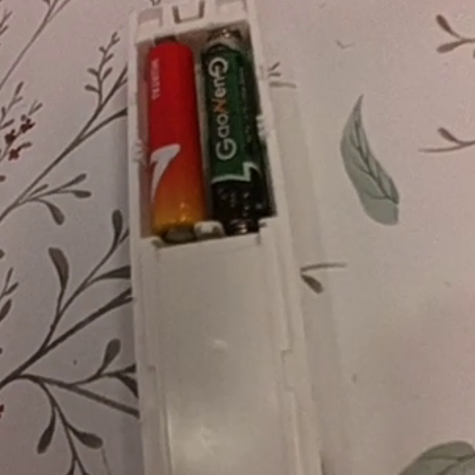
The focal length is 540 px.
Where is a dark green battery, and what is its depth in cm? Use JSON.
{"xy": [239, 187], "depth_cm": 9.8}
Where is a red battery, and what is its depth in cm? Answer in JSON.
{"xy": [173, 106], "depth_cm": 10.1}
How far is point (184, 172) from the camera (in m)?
0.099
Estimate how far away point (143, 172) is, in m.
0.102
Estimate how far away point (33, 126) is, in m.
0.131
